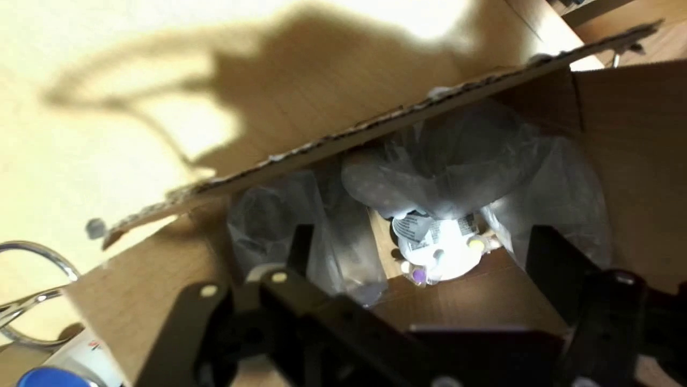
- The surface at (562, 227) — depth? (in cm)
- It's roughly 22 centimeters from the lens.
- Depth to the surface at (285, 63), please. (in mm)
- About 348 millimeters from the camera.
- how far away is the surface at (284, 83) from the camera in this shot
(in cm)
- 35 centimeters or so.
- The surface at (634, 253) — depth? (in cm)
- Close to 21 centimeters.
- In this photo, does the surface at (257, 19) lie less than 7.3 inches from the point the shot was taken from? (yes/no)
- no
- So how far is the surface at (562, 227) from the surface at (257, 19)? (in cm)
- I get 29 centimeters.
